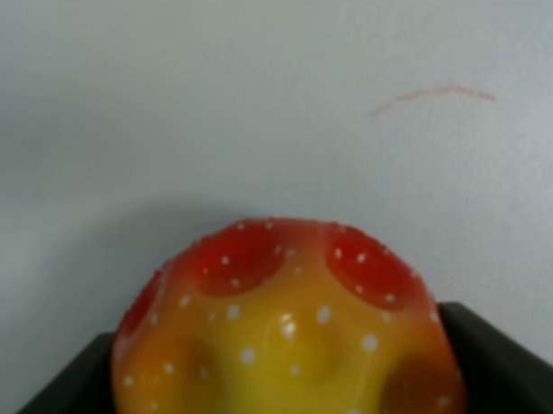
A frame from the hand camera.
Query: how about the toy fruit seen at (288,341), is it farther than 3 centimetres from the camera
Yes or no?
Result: Yes
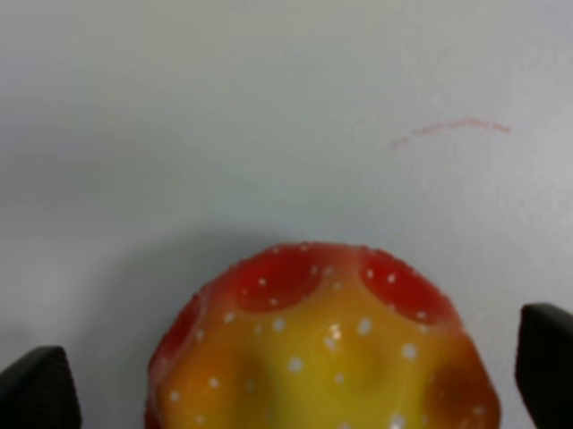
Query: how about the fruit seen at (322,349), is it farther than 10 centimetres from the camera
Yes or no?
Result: No
